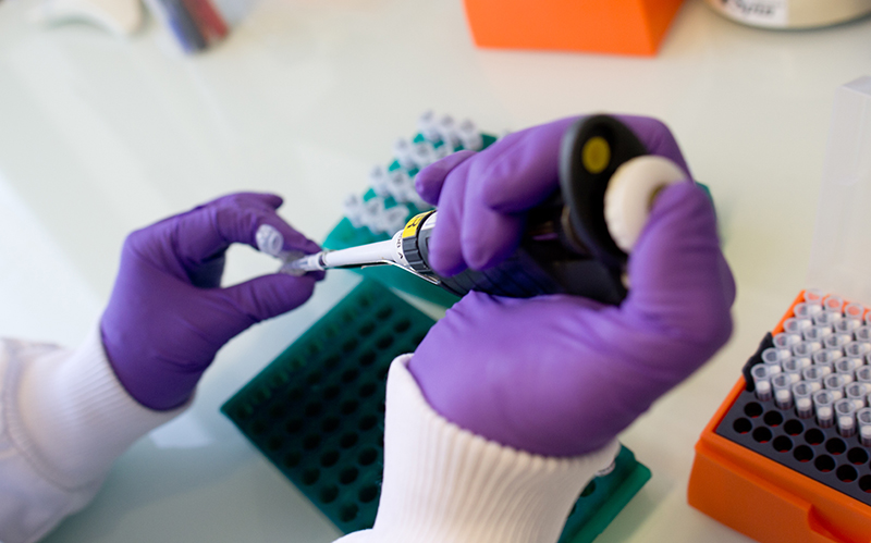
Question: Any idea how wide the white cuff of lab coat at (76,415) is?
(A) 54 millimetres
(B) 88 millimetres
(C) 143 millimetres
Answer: (B) 88 millimetres

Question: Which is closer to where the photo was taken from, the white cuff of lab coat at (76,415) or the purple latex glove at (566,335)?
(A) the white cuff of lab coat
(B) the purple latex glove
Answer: (B) the purple latex glove

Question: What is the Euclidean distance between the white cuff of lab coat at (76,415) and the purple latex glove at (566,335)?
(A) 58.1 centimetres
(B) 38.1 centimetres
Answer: (B) 38.1 centimetres

